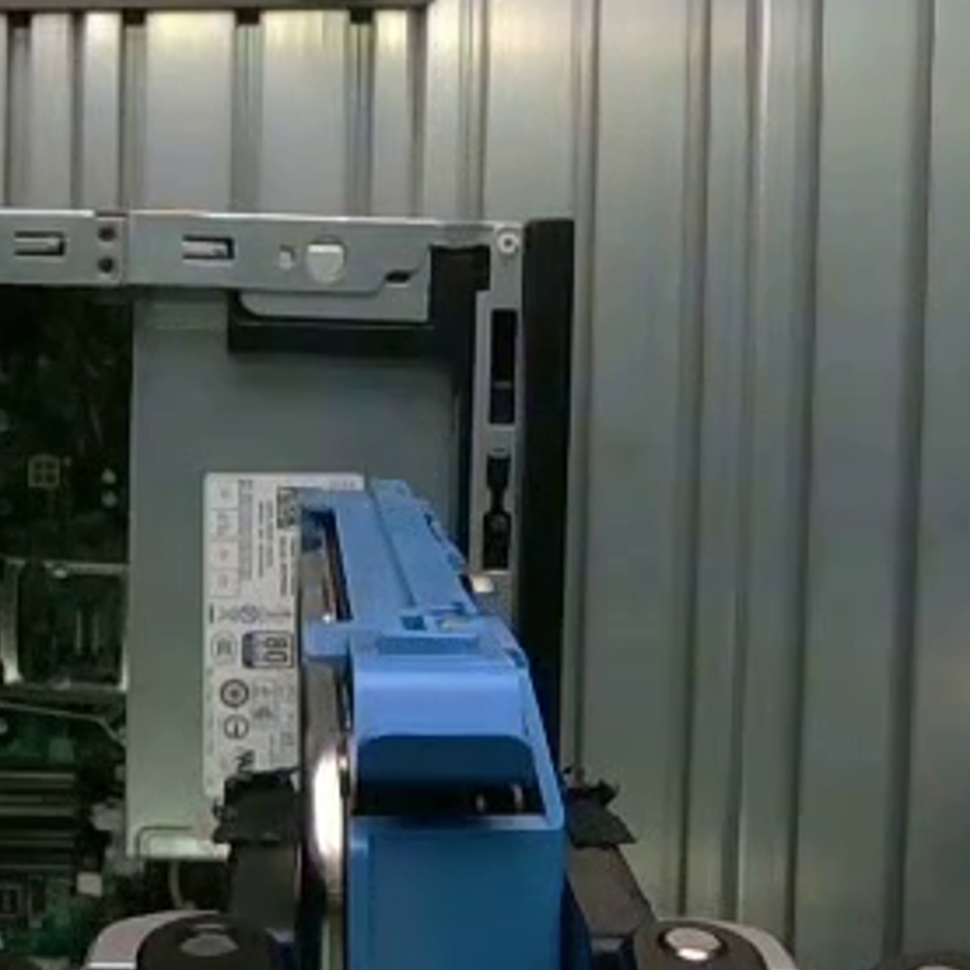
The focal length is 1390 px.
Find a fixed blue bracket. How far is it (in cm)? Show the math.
Pixel: (456, 852)
Opposite edges: (353, 800), (555, 778)
Size in the image = sqrt((555 - 353)**2 + (800 - 778)**2) = 203 px
True size ~ 2.0 cm
Depth = focal length * true size / size in the image = 1390 * 2.0 / 203 = 13.7 cm
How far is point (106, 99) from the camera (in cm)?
48.3
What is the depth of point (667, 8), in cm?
48.8
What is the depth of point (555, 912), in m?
0.13
